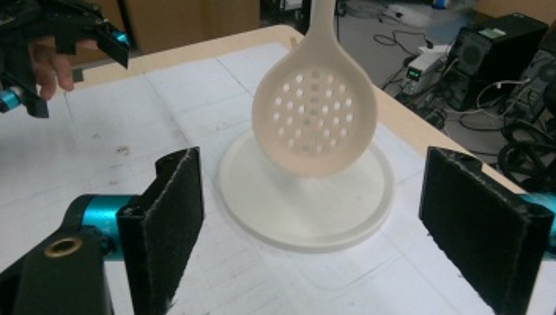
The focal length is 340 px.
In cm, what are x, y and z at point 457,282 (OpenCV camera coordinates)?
(17.1, 11.9, 32.5)

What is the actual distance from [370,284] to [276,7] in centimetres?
214.9

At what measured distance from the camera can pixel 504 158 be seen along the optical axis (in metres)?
1.224

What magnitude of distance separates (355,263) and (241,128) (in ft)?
0.787

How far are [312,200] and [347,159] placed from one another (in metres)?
0.095

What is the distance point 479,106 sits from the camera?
161.5cm

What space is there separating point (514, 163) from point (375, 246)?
1.245m

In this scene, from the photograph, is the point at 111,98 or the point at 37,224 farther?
the point at 111,98

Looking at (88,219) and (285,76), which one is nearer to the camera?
(88,219)

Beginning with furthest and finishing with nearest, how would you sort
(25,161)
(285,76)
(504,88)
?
(504,88) > (25,161) > (285,76)

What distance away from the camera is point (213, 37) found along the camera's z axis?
2027mm

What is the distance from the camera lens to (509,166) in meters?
1.215

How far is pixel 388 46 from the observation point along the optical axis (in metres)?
2.117

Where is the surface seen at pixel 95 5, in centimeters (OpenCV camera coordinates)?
(-18.3, -15.3, 34.0)

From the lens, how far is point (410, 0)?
8.757ft

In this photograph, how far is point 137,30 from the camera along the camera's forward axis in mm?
1767

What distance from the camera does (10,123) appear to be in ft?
1.552

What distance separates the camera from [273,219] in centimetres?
35.7

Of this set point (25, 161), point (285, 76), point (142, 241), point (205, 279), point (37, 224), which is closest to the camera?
point (142, 241)

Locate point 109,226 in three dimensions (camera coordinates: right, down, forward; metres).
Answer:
(-0.035, 0.014, 0.071)

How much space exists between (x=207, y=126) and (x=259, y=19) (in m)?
1.851

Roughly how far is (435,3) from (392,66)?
1.072 m
